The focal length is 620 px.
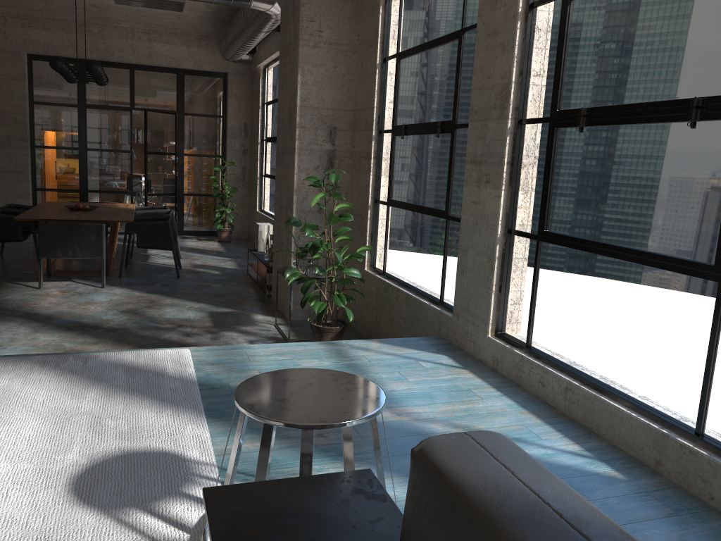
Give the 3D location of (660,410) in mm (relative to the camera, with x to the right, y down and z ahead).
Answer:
(1247, 582, 2599)

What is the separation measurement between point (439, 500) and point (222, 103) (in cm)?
1187

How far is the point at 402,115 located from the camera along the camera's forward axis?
203 inches

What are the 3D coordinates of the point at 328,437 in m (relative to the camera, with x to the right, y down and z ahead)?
(-0.14, 0.71, 2.66)

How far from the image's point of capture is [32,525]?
1.92 metres

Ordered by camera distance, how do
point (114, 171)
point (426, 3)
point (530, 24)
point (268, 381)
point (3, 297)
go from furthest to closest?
point (114, 171), point (3, 297), point (426, 3), point (530, 24), point (268, 381)

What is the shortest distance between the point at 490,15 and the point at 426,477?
3.32 meters

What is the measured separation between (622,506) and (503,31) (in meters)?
2.60

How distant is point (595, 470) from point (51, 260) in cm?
721

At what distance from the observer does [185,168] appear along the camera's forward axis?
11973mm

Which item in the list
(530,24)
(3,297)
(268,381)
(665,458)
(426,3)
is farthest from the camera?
(3,297)

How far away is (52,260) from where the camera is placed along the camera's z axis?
7.80m

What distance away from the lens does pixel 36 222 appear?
912cm

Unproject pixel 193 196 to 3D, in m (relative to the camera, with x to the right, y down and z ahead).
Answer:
(-3.23, -1.43, 12.12)

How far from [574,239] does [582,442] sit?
98 cm

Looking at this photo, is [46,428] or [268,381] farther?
[46,428]

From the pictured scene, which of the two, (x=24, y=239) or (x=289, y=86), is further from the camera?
(x=24, y=239)

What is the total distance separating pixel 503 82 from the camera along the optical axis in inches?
141

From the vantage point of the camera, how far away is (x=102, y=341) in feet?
17.3

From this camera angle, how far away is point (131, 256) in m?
9.31

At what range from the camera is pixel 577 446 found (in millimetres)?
2712

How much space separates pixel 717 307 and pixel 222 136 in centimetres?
1088

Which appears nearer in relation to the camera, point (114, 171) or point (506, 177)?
point (506, 177)
